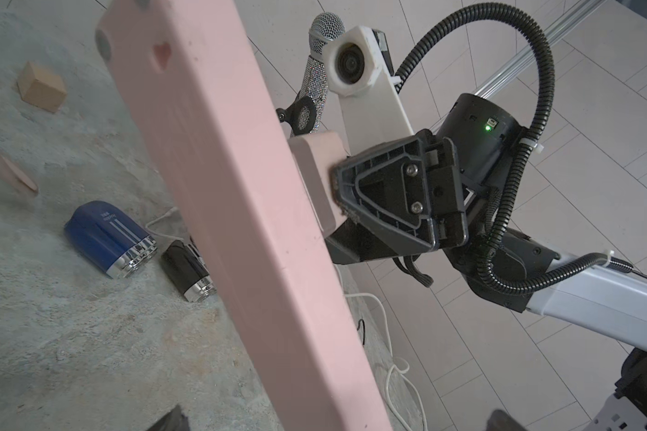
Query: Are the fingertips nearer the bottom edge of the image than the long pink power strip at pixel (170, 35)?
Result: Yes.
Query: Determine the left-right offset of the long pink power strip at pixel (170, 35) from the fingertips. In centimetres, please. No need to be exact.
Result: The left/right gap between the gripper fingers and the long pink power strip at pixel (170, 35) measures 5 cm to the left.
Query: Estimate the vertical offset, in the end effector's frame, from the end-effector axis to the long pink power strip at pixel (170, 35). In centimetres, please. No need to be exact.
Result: In gripper coordinates, the vertical correction needed to align with the long pink power strip at pixel (170, 35) is 10 cm up.
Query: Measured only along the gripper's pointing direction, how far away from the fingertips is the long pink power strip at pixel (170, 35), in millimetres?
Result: Measured along the approach axis, the fingertips are short of the long pink power strip at pixel (170, 35) by 37 mm.
